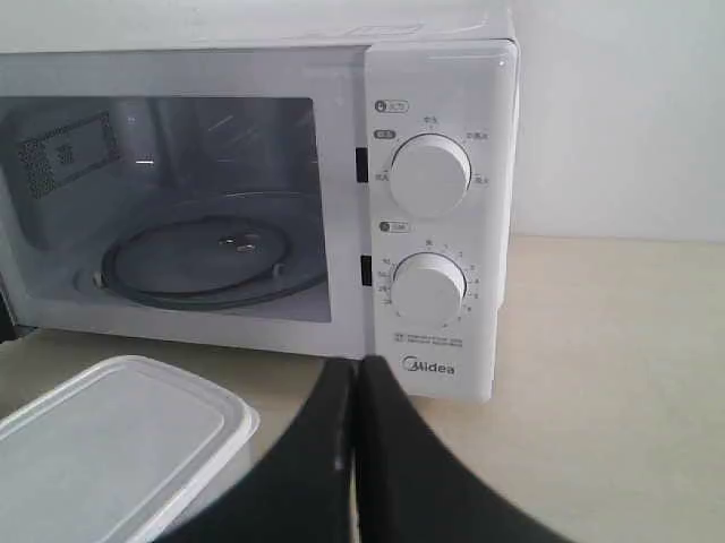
In the gripper's forward direction, the gap from the tips to the translucent white rectangular plastic container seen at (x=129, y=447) measures 6 inches.
The off-center distance of the translucent white rectangular plastic container from the gripper centerline is 5 inches left.
The vertical component of the translucent white rectangular plastic container's offset from the gripper axis, in the wrist image, is 6 inches down.
